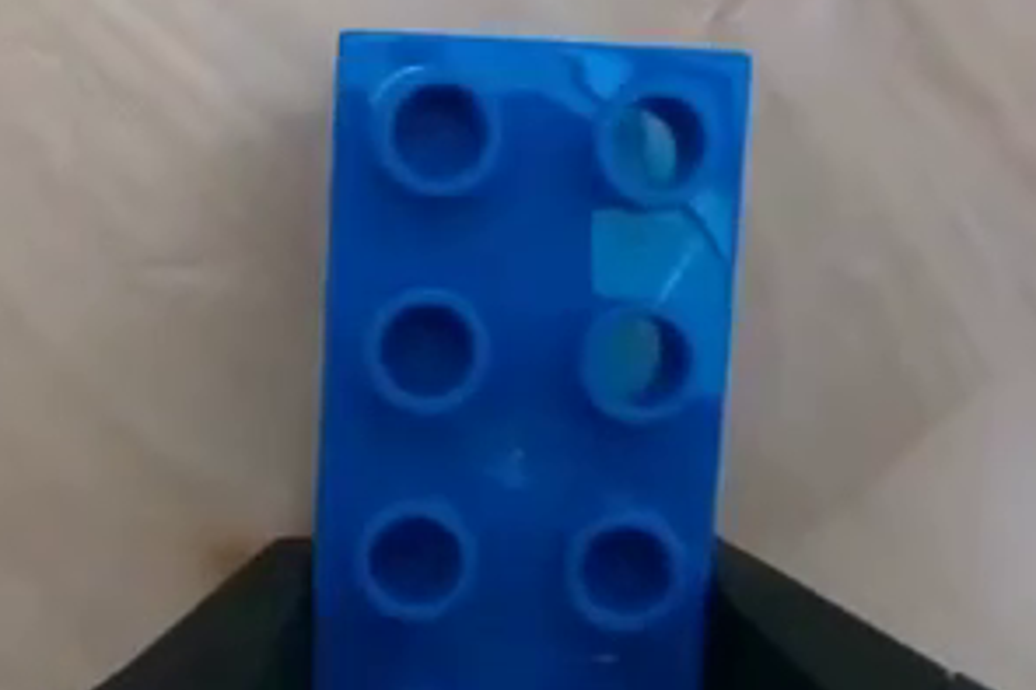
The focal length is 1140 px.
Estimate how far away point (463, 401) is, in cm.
8.7
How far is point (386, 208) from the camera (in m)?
0.087
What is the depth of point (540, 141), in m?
0.086
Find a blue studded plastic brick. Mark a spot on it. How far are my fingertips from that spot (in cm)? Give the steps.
Where the fingertips would meet: pixel (484, 575), depth ≈ 10.9 cm
Blue studded plastic brick: pixel (533, 197), depth ≈ 8.6 cm
Ahead = object depth - fingertip depth = 8.6 - 10.9 = -2.3 cm
Right of the fingertips ≈ 0.2 cm
Down from the fingertips ≈ -3.3 cm
Total distance = √(ahead² + right² + down²) = √((-2.3)² + 0.2² + (-3.3)²) = 4.0 cm
